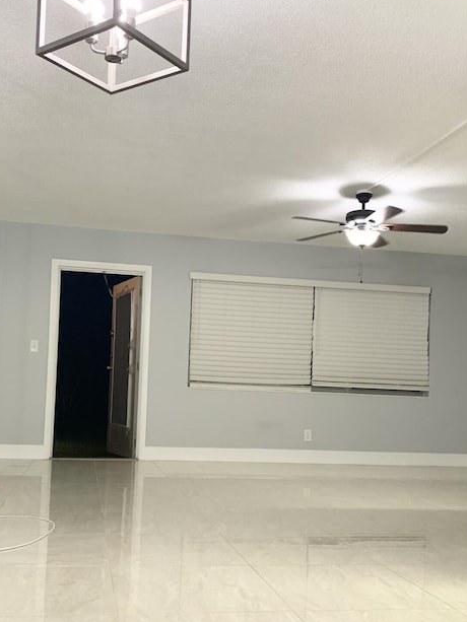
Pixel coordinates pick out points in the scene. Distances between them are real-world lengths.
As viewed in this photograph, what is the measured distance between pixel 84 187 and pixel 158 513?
2964 millimetres

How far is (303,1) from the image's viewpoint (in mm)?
2902

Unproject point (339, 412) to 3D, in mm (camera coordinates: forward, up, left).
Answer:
(7238, -1120, -1165)

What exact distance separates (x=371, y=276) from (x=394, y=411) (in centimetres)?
153

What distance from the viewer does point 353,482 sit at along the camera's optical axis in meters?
5.58

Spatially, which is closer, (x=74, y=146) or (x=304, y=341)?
(x=74, y=146)

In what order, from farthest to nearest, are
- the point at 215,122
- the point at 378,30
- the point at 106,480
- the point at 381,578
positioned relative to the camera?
the point at 106,480 > the point at 215,122 > the point at 378,30 > the point at 381,578

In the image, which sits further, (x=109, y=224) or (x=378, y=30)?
(x=109, y=224)

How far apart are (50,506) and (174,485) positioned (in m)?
1.26

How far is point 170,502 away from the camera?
164 inches

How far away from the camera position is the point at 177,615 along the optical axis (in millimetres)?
2021

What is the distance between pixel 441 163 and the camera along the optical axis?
15.9 ft

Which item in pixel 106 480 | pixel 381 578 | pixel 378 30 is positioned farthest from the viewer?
pixel 106 480

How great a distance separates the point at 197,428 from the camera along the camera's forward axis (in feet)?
22.5

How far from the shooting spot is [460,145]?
4.50 meters

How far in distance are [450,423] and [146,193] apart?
4308 mm

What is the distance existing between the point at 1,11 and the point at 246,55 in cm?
117

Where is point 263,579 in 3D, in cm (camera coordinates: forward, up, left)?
(247, -103, -12)

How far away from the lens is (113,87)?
238 centimetres

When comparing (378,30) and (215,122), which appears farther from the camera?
(215,122)

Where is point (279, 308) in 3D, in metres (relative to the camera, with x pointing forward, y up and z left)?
(7.27, 0.02, -0.50)

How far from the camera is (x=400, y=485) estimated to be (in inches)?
216

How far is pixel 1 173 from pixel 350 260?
3.93 meters
